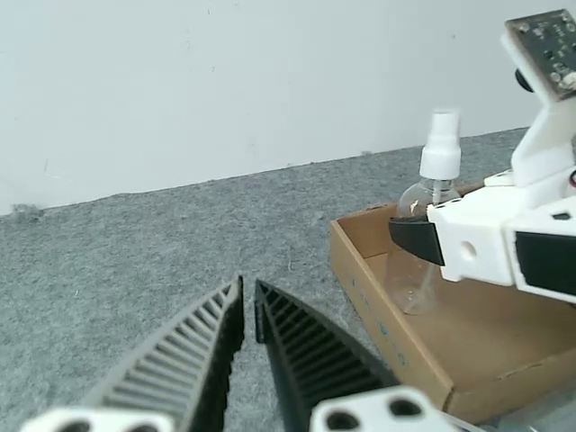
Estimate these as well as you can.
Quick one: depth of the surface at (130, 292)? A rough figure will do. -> 0.29m.
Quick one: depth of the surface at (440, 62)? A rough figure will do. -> 0.43m.
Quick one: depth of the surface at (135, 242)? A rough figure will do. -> 0.33m.
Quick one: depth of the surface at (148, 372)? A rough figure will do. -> 0.09m.
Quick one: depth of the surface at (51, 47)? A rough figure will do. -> 0.37m.
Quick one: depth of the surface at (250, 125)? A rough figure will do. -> 0.42m.
